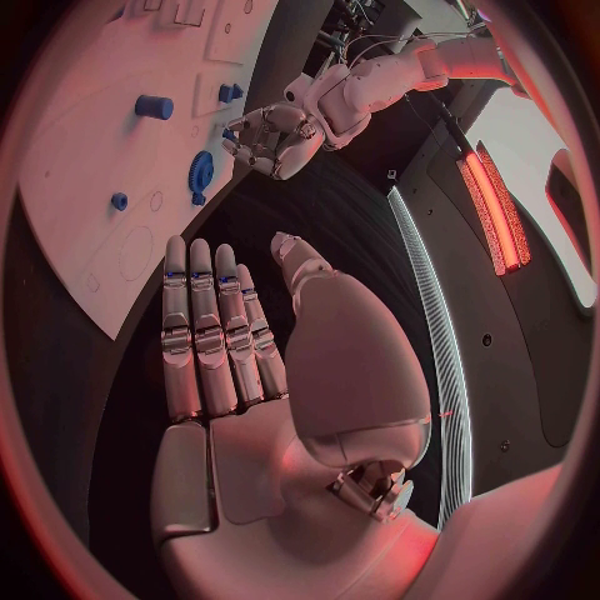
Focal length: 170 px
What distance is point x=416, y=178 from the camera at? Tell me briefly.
About 2.14 m.
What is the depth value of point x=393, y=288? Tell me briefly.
Close to 1.48 m.
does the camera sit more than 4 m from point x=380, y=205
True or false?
False
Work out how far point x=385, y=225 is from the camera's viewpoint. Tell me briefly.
It's about 2.11 m away.
